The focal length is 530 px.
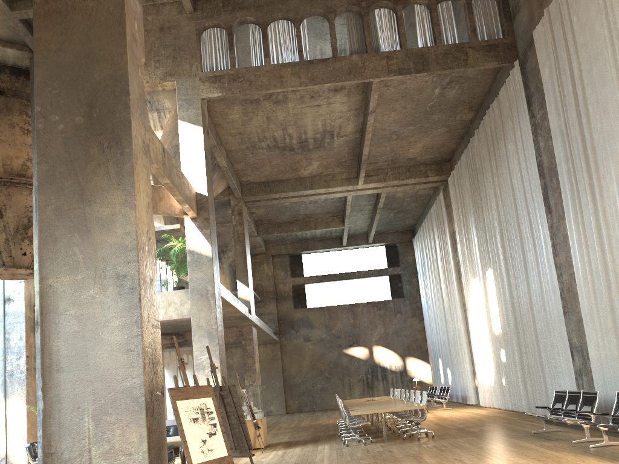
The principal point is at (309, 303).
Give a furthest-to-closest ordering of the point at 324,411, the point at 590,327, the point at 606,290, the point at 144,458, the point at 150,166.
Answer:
the point at 324,411 → the point at 590,327 → the point at 606,290 → the point at 150,166 → the point at 144,458

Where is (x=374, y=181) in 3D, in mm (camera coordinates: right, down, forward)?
(2504, -4713, 20472)

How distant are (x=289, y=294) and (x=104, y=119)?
77.8 ft

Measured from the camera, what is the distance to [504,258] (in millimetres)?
15046

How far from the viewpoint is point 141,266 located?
5761mm

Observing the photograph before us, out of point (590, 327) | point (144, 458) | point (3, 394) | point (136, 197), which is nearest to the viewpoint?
point (144, 458)

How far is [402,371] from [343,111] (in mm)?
16433

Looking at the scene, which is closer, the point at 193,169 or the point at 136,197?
the point at 136,197

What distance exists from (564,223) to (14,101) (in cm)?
1071

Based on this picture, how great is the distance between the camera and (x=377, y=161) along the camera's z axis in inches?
778

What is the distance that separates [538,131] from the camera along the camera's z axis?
1250cm

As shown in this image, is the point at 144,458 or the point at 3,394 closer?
the point at 144,458

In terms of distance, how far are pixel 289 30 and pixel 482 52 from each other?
16.3 ft

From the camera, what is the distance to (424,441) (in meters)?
11.3

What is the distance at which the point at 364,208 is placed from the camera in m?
25.1

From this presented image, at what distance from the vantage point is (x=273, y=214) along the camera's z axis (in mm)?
24647

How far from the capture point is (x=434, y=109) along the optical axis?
1625cm

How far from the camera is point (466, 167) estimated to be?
17.9 m

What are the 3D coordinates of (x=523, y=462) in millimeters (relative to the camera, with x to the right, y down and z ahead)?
(3133, 2328, 7788)

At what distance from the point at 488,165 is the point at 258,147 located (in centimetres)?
734

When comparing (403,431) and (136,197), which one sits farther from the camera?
(403,431)

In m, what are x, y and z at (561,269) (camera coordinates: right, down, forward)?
(5.71, -0.78, 12.02)

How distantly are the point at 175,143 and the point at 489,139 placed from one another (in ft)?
29.7
